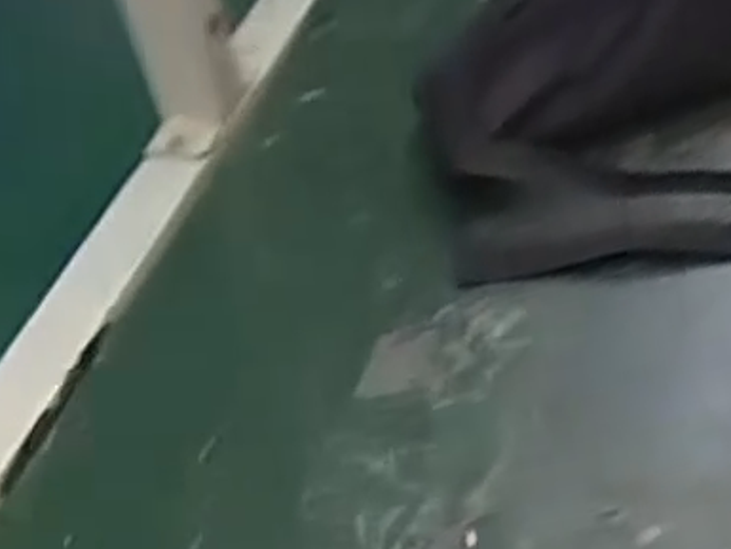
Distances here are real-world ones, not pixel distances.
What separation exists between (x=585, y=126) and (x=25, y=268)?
1.804ft

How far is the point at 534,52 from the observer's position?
0.620 meters

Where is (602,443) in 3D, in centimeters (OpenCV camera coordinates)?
(10.2, 7.3, 48.0)

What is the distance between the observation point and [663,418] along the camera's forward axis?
1.586 feet

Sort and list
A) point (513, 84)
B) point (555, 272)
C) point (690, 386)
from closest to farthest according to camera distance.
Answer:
1. point (690, 386)
2. point (555, 272)
3. point (513, 84)

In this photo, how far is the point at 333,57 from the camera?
723mm

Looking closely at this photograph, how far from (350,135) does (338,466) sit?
257 mm

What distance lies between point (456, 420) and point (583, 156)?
0.619ft

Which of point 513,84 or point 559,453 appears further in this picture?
point 513,84

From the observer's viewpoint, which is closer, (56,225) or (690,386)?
(690,386)

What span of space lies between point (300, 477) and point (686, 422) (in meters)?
0.170

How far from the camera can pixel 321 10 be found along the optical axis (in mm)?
754

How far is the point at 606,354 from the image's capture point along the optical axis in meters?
0.520

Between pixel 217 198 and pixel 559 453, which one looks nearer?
pixel 559 453

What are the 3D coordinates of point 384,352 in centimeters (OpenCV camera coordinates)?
(0.9, 3.7, 54.5)

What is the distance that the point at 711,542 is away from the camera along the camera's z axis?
43.0 cm

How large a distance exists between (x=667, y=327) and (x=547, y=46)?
0.184 metres

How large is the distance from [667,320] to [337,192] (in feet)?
0.694

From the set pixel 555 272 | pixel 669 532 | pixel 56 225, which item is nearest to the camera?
pixel 669 532

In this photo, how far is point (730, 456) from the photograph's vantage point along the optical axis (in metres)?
0.461

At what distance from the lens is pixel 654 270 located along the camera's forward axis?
55.3cm

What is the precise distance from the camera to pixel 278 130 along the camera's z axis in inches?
27.00

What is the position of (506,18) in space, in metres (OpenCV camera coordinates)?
(0.078, -0.142, 0.623)
